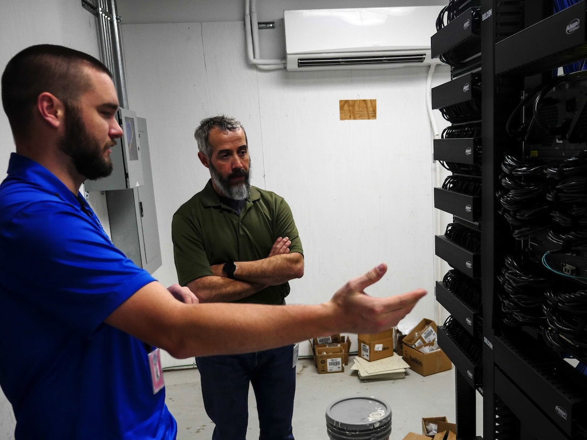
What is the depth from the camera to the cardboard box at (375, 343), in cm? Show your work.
Edges: (358, 345), (393, 345)
Actual size across the view ~ 28.8 cm
Size in pixels = 393 - 358 = 35 px
Focal length ~ 450 px
Distance = focal length * actual size / size in pixels = 450 * 28.8 / 35 = 370.3 cm
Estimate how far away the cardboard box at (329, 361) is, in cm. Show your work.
Edges: (315, 358), (343, 358)
Actual size across the view ~ 23.1 cm
Size in pixels = 343 - 315 = 28 px
Distance = focal length * actual size / size in pixels = 450 * 23.1 / 28 = 371.2 cm
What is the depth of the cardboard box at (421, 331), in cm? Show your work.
Edges: (409, 346), (434, 321)
Actual size across the view ~ 28.7 cm
Size in pixels = sqrt((434 - 409)**2 + (346 - 321)**2) = 35 px
Distance = focal length * actual size / size in pixels = 450 * 28.7 / 35 = 369.0 cm
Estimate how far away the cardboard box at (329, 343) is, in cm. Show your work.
Edges: (311, 344), (351, 344)
Actual size across the view ~ 33.8 cm
Size in pixels = 351 - 311 = 40 px
Distance = focal length * actual size / size in pixels = 450 * 33.8 / 40 = 380.2 cm
